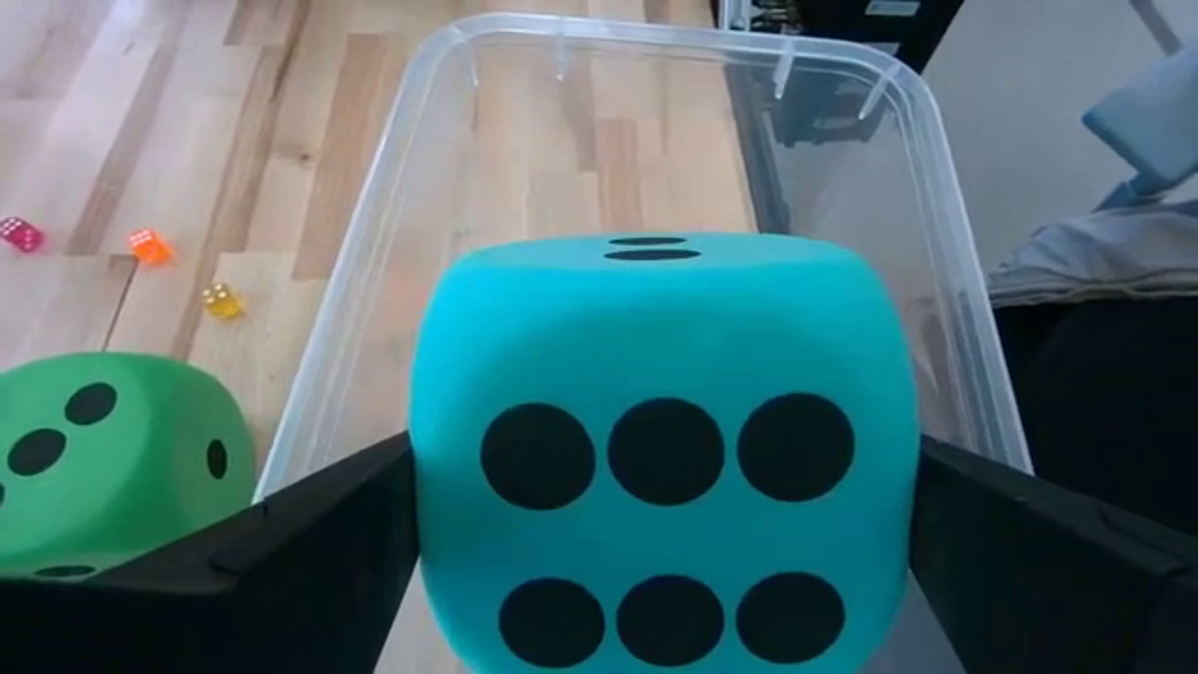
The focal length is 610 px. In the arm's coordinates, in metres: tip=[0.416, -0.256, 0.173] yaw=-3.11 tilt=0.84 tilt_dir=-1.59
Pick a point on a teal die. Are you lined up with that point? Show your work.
Teal die: at (667, 467)
Spot straight below the gripper: (660, 447)
Gap right in the image ≈ -0.002 m
Gap up in the image ≈ -0.010 m
Image right, in the arm's axes = (cos(yaw), sin(yaw)) = (cos(-3.11), sin(-3.11)) = (-1.000, -0.032)
Image up, in the arm's axes = (-sin(yaw), cos(yaw)) = (0.032, -1.000)
Move = gap right · image right + gap up · image up = -0.002 · (-1.000, -0.032) + (-0.010) · (0.032, -1.000) = (0.002, 0.010) m
Target = tip + move = (0.416, -0.256) + (0.002, 0.010) = (0.418, -0.246) m
Distance to move = √(0.002² + 0.010²) = 0.010 m
Lined up (within 0.02 m)? 0.010 < 0.02, so yes
